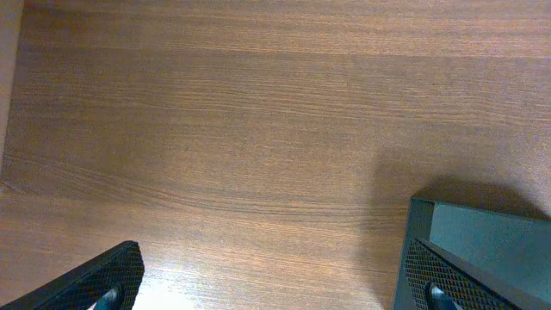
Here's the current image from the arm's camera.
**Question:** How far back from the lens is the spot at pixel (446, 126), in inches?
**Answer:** 16.8 in, roughly.

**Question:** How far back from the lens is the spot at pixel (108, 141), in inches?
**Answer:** 19.2 in, roughly.

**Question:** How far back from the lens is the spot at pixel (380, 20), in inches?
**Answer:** 17.8 in, roughly.

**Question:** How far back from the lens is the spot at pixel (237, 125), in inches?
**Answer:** 18.2 in, roughly.

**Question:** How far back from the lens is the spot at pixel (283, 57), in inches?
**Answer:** 18.3 in, roughly.

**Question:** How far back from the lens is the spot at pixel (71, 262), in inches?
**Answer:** 18.9 in, roughly.

